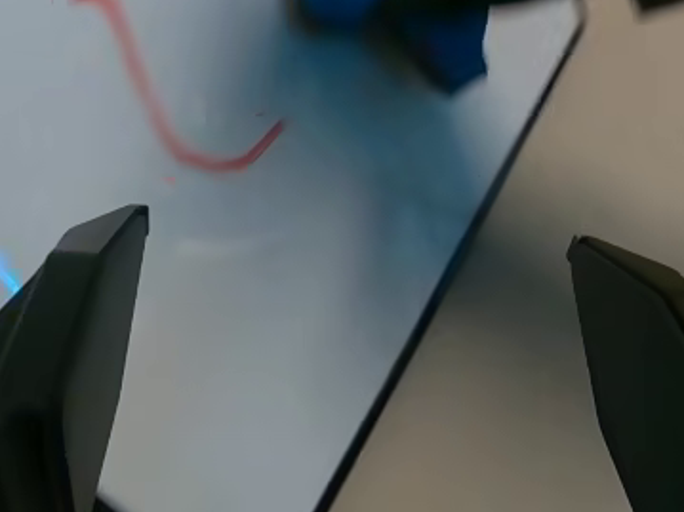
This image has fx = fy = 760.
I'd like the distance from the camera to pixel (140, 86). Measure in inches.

About 7.2 in.

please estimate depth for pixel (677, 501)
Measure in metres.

Estimated at 0.092 m.

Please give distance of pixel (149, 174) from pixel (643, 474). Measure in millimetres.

approx 131 mm

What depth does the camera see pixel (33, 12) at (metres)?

Close to 0.163 m.

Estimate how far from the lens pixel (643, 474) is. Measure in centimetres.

10.1 cm.

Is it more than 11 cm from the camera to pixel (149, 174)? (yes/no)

Yes.

